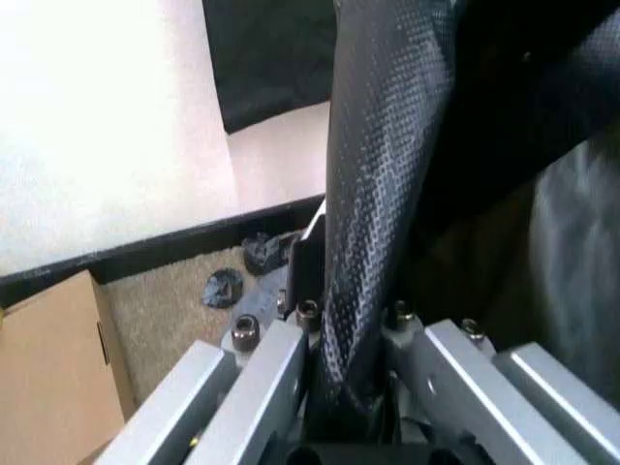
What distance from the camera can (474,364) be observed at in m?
0.072

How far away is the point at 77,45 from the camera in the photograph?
0.280m

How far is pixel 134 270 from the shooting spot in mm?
484

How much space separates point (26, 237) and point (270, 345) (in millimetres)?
454

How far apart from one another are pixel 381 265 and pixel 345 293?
0.011m

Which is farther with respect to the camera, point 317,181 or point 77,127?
point 317,181

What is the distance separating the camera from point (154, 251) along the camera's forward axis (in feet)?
1.564

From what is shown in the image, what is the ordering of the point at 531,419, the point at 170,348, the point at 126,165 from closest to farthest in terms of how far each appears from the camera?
1. the point at 531,419
2. the point at 126,165
3. the point at 170,348

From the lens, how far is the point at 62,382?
347mm

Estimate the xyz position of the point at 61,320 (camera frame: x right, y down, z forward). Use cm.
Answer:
(-30.3, 7.9, 37.9)

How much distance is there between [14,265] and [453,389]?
0.534 meters

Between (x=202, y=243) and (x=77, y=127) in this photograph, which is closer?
(x=77, y=127)

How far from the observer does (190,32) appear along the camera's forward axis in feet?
1.004

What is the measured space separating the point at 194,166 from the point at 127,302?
20.1 centimetres

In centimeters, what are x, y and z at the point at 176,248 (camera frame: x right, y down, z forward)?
(-20.7, 1.7, 49.0)

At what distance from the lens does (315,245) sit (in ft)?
0.448

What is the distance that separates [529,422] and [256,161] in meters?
0.413

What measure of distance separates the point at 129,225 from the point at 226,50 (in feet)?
0.838

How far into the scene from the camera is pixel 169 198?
0.428m

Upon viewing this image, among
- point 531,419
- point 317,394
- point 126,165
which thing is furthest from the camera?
point 126,165

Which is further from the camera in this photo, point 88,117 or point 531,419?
point 88,117

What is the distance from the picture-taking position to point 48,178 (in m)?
0.345

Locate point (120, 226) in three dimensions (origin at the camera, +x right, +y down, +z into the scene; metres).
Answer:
(-0.261, -0.008, 0.430)
